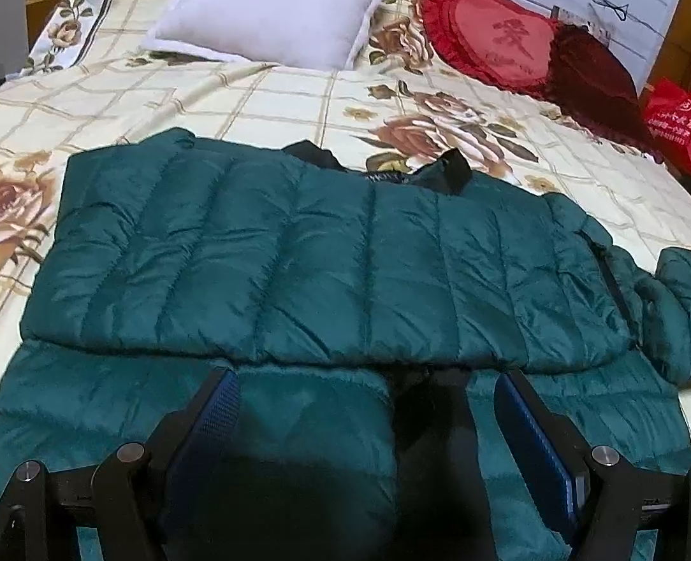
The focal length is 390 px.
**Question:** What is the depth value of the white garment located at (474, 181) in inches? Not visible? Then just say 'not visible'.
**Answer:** not visible

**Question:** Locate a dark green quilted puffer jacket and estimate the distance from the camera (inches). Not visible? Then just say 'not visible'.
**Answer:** (321, 257), 8.4 inches

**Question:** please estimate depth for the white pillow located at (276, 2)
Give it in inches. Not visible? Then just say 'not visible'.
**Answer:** 22.4 inches

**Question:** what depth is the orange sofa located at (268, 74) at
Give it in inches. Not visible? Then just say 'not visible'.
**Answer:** not visible

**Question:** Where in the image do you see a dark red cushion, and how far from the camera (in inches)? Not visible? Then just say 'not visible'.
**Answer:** (595, 72), 35.5 inches

